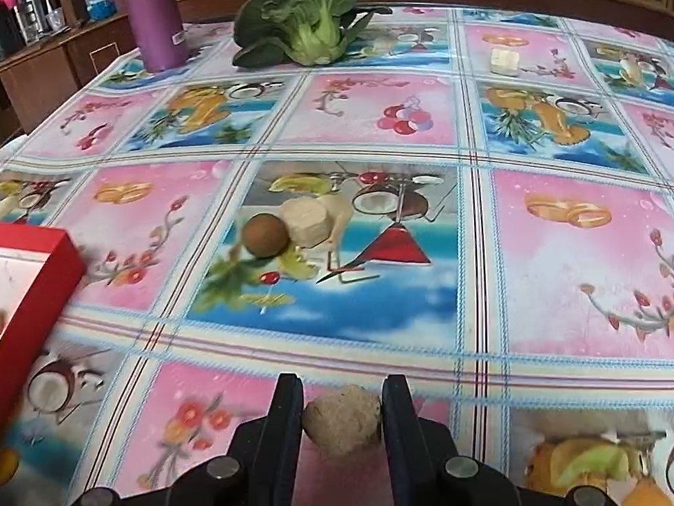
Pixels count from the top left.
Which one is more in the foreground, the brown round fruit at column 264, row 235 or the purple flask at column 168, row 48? The brown round fruit
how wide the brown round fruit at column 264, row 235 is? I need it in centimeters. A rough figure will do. Around 2 centimeters
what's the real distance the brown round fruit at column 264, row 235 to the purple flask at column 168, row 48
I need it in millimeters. Around 387 millimeters
